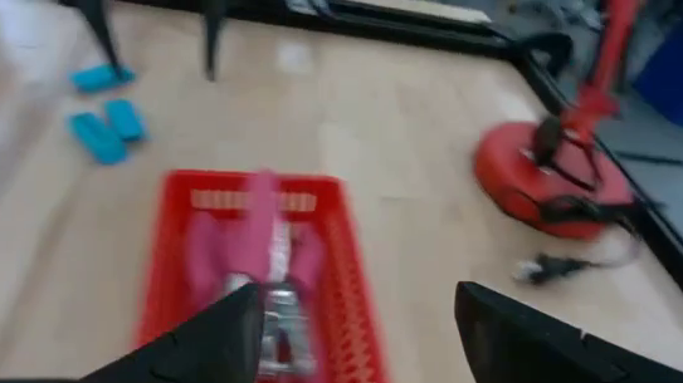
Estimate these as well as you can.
### To move away from the small blue rectangular block @ (126, 124), should the gripper go up or down in the image?
Down

### which way from the jaws is the small blue rectangular block @ (126, 124) in the image, right or left?
Left

### Relative to the gripper, is the red basket @ (199, 190) on the right or the left in this photo?
Left

### Is it true that advancing the gripper 10 cm would make its fingertips undershoot the red basket @ (199, 190)?
Yes

### With respect to the small blue rectangular block @ (126, 124), does the red basket @ (199, 190) appear down or up in the frame?
Down

